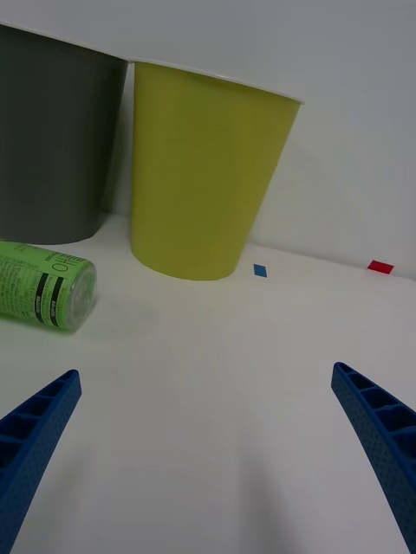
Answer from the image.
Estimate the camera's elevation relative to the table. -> 211 millimetres
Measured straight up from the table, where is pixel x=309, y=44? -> 301 millimetres
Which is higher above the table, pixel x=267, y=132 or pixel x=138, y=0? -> pixel x=138, y=0
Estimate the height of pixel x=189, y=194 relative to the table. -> 111 millimetres
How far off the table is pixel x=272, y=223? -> 43 millimetres
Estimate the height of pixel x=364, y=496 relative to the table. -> 0 millimetres
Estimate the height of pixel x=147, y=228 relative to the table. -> 51 millimetres
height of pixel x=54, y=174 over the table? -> 94 millimetres
